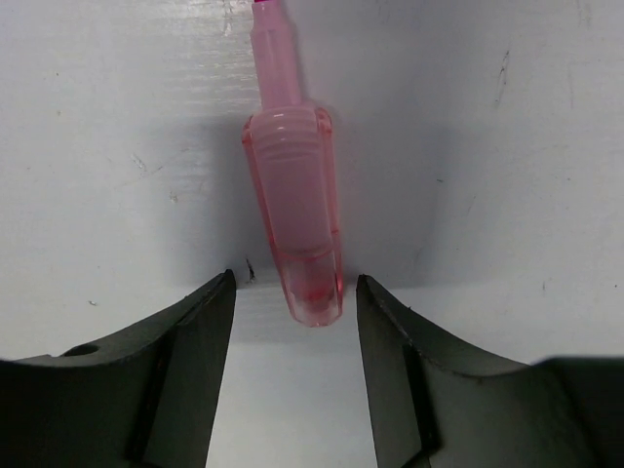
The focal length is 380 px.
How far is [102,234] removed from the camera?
5.52 inches

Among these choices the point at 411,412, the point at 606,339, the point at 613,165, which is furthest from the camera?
the point at 606,339

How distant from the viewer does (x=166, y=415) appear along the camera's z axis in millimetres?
81

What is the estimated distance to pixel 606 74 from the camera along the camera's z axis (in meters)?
0.111

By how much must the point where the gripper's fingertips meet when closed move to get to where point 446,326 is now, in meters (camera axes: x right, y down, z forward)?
(0.064, 0.021, 0.015)

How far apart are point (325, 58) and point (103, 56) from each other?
0.063 metres

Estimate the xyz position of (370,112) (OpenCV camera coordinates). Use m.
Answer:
(0.018, -0.038, 0.117)

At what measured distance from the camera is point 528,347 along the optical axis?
0.171 m

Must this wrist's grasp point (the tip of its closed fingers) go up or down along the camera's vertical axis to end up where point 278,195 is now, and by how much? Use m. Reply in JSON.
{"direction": "up", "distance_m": 0.030}

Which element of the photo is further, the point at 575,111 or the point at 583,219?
the point at 583,219

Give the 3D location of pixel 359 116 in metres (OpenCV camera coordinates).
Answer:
(0.015, -0.037, 0.117)

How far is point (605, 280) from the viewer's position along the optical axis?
0.495 feet

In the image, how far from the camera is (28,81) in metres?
0.112

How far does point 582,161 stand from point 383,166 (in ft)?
0.216

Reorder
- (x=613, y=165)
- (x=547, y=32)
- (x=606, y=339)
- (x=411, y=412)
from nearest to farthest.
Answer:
(x=411, y=412), (x=547, y=32), (x=613, y=165), (x=606, y=339)

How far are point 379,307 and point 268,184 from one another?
0.049 meters

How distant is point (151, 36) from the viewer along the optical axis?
0.106m

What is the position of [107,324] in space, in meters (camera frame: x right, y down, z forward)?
(-0.088, 0.038, 0.165)

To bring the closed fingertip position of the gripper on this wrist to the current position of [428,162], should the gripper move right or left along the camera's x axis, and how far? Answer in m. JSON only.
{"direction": "right", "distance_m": 0.045}

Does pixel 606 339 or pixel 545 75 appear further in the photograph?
pixel 606 339

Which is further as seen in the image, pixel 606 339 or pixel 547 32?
pixel 606 339

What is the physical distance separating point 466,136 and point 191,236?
0.100 metres

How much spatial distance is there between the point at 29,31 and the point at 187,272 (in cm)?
8.9

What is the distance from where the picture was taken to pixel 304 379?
0.183 m

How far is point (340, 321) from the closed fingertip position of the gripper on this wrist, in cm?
3.0

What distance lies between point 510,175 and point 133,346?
123mm

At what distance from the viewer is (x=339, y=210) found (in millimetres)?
134
